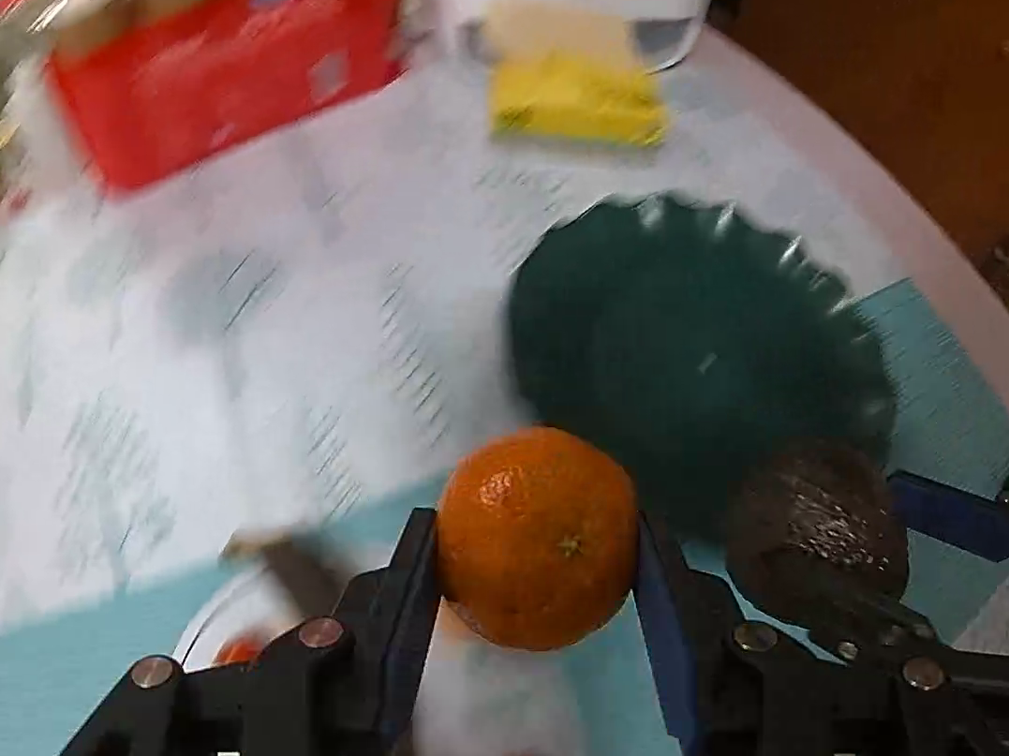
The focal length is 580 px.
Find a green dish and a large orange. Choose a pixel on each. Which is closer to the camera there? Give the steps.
Green dish: pixel (680, 335), depth ≈ 33.1 cm
Large orange: pixel (534, 513), depth ≈ 10.3 cm
Compare the depths: 10.3 < 33.1
Closer: large orange
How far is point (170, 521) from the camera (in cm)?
25.4
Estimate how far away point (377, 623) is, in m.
0.081
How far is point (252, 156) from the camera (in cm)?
40.1
